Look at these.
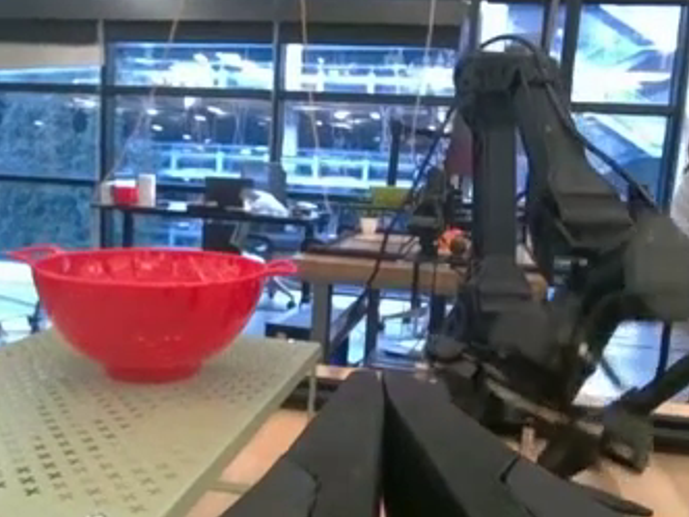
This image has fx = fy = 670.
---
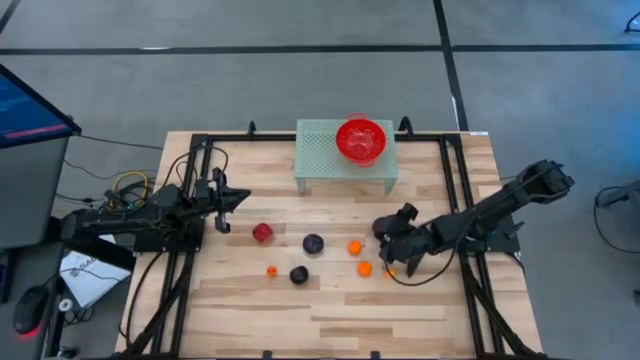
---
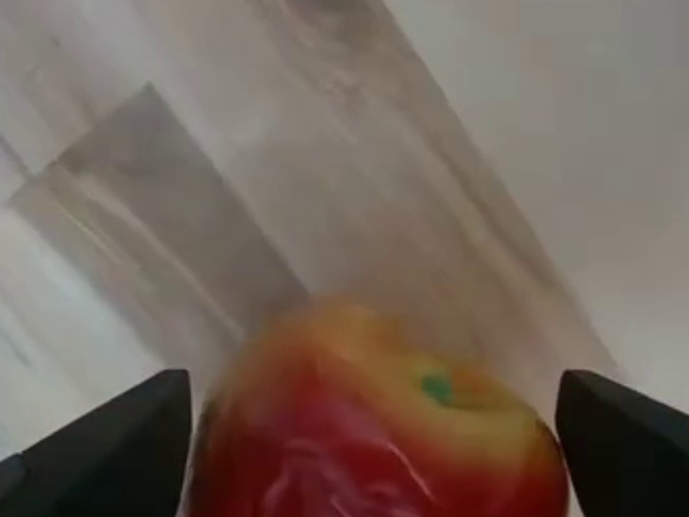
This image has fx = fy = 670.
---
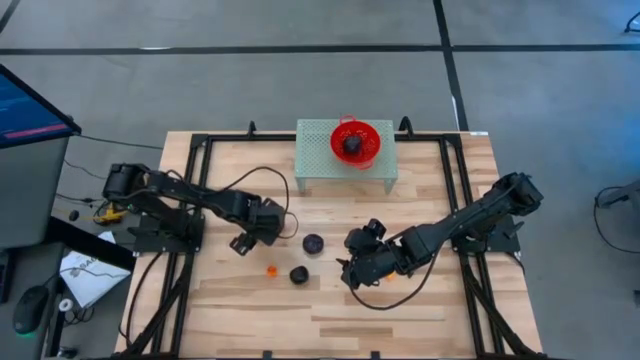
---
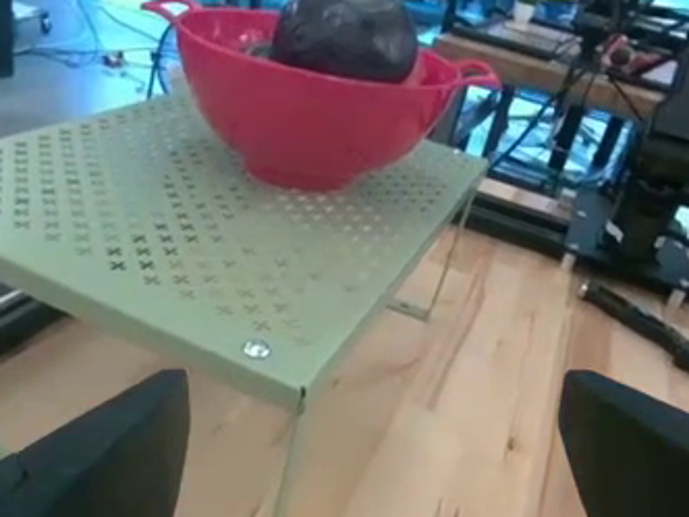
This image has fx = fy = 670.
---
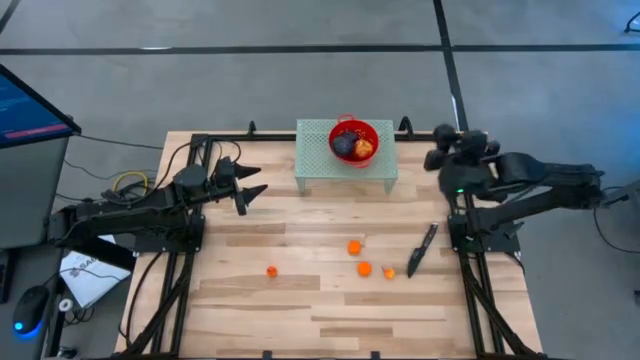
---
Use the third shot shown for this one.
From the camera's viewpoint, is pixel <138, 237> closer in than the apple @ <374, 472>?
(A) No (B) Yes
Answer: A
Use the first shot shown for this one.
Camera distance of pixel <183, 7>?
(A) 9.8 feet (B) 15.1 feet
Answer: B
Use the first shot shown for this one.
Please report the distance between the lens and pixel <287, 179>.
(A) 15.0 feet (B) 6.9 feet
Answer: A
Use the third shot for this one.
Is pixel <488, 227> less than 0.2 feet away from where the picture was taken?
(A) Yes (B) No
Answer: B
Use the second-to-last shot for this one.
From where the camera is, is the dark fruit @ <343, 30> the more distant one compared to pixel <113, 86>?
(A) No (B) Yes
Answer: A
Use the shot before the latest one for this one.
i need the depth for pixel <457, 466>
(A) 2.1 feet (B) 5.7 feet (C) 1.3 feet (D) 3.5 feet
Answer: C
